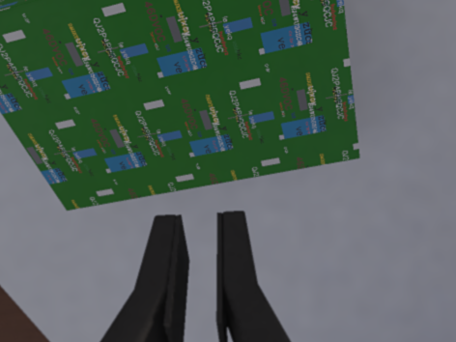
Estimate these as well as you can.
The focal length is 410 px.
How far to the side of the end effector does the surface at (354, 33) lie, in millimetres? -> 83mm right, roughly.
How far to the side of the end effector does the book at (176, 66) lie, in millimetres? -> 18mm left, roughly.
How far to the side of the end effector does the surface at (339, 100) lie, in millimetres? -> 72mm right, roughly.
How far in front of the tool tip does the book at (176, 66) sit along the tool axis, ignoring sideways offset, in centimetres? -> Roughly 11.8cm.
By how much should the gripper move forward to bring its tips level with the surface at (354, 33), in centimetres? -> 14.2cm ahead.
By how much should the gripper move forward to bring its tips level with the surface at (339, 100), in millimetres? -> 114mm in the pointing direction.
